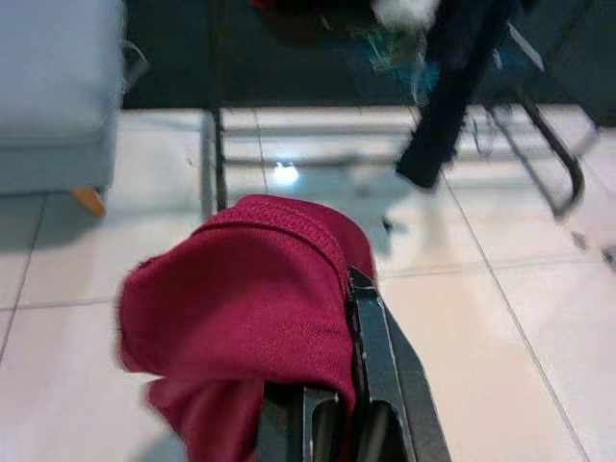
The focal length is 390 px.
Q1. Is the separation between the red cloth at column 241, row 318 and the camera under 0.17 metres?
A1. Yes.

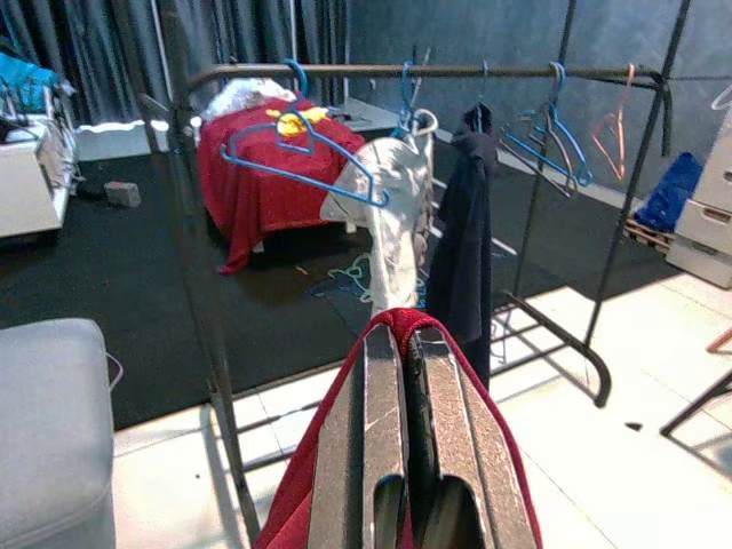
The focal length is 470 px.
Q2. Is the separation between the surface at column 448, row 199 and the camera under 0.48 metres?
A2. No.

